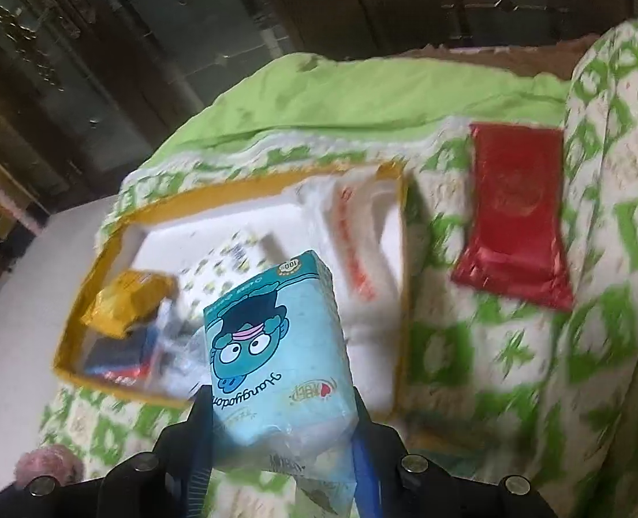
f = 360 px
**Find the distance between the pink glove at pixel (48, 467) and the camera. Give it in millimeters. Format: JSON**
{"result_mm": 137}

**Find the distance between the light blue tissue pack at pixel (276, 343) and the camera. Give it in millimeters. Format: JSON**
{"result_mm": 106}

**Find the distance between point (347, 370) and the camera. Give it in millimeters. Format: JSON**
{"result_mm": 97}

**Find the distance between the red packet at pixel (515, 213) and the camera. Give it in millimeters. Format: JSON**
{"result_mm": 209}

